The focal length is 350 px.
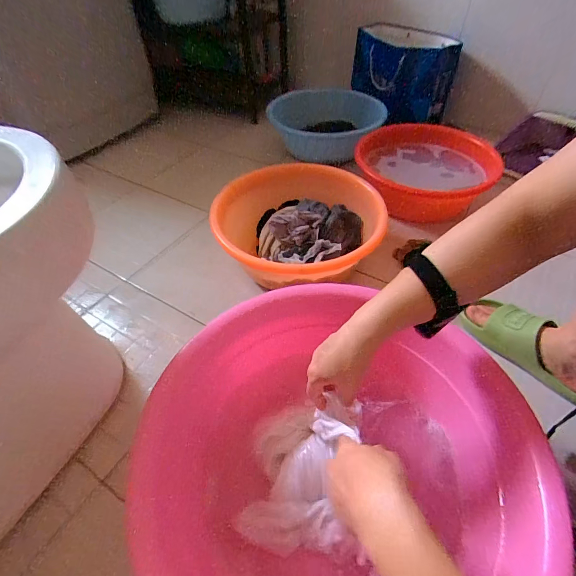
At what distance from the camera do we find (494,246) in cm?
35.3

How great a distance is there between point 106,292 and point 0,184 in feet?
1.09

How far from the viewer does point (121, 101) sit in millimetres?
986

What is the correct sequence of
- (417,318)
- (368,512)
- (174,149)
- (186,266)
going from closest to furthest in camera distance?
(368,512)
(417,318)
(186,266)
(174,149)

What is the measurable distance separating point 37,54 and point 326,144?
78.2cm

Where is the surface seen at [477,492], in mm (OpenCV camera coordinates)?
(253, 273, 462)

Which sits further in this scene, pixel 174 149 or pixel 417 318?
pixel 174 149

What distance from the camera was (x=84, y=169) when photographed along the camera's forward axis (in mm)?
1188

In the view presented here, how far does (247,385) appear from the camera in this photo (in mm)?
546

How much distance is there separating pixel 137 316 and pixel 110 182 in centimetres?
73.4

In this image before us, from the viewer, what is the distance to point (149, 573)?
411 mm

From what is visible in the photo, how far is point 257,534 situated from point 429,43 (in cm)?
148.2

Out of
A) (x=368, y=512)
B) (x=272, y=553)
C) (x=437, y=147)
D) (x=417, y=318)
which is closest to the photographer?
(x=368, y=512)

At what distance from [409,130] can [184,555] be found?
1.10 metres

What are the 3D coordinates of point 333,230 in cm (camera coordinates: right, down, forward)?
(10.1, -12.8, 76.7)

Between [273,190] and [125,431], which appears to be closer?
[125,431]

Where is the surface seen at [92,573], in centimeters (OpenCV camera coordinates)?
(-26.6, 38.7, 46.9)

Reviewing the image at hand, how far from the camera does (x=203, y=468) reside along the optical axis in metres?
0.48

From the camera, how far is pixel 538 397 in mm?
602

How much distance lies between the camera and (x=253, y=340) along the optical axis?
536 millimetres

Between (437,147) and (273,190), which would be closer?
(273,190)

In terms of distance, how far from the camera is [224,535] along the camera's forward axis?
0.44 m

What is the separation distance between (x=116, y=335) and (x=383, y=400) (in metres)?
0.53
